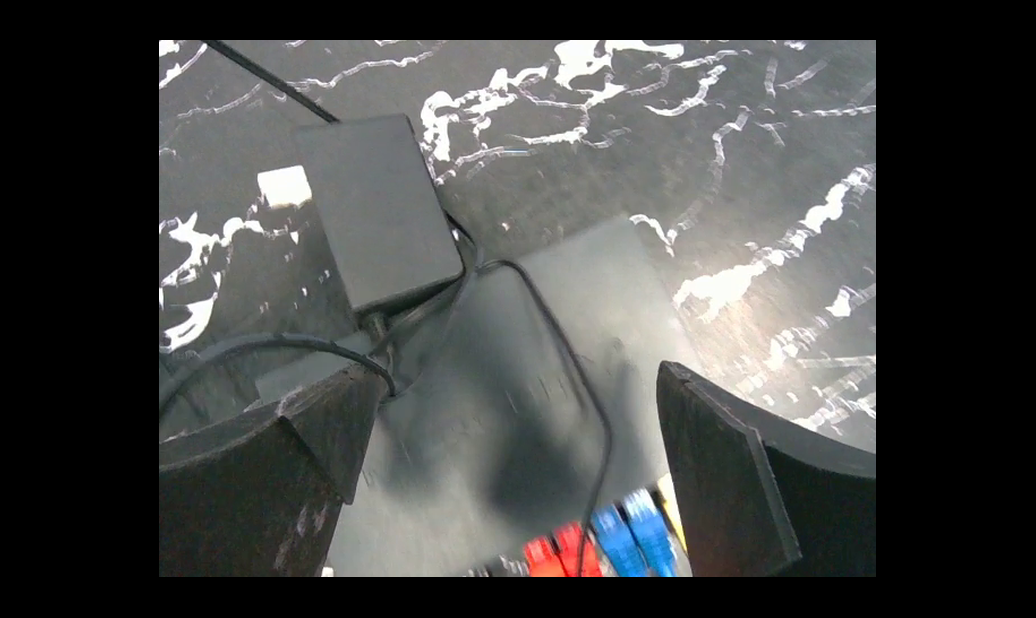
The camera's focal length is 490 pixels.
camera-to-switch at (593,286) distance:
18.9 centimetres.
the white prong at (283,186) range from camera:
22.4 centimetres.
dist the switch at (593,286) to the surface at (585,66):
10.8 centimetres.
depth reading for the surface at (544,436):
18.4 centimetres.
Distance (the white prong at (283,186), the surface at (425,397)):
11.8 centimetres.
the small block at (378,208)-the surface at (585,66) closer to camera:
The small block at (378,208).
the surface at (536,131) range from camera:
22.1 centimetres.
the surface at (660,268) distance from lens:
21.3 centimetres.
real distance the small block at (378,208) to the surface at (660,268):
11.9 centimetres.
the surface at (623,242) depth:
19.0 centimetres.
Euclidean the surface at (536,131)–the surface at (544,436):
13.3 centimetres.
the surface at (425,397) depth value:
18.7 centimetres.
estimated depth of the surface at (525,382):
18.7 centimetres.
